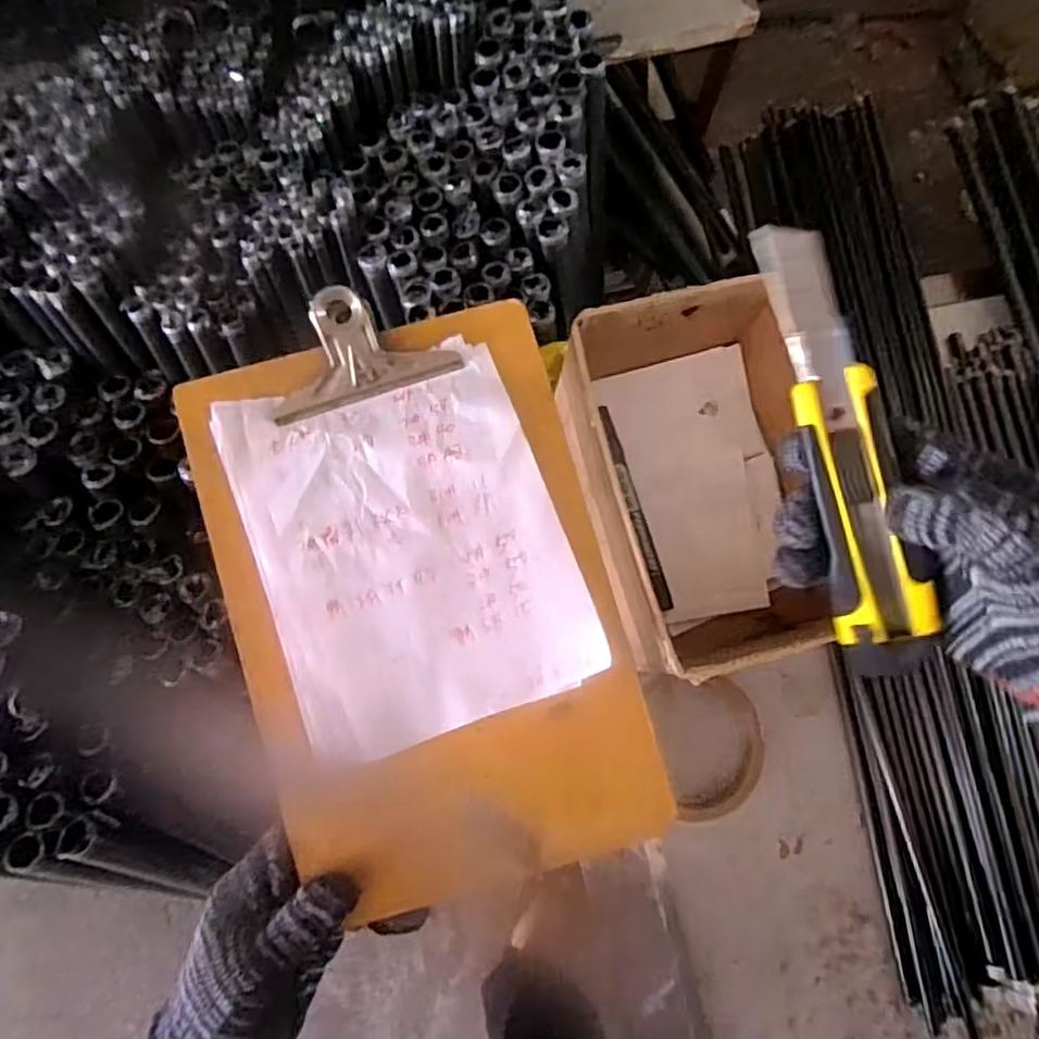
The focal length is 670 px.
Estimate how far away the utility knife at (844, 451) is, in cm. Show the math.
Opposite edges: (802, 231), (898, 674)
Actual span parallel to the image plane: about 19.2 cm
Apparent span = sqrt((898 - 802)^2 + (674 - 231)^2) = 453 px
Distance = focal length * actual span / apparent span = 670 * 19.2 / 453 = 28.4 cm
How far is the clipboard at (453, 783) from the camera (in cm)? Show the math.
Opposite edges: (320, 348), (474, 894)
Actual span parallel to the image plane: about 29.1 cm
Apparent span = sqrt((474 - 320)^2 + (894 - 348)^2) = 567 px
Distance = focal length * actual span / apparent span = 670 * 29.1 / 567 = 34.4 cm
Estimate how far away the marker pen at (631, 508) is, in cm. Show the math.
Opposite edges: (600, 406), (668, 611)
Actual span parallel to the image plane: about 14.2 cm
Apparent span = sqrt((668 - 600)^2 + (611 - 406)^2) = 216 px
Distance = focal length * actual span / apparent span = 670 * 14.2 / 216 = 44.0 cm
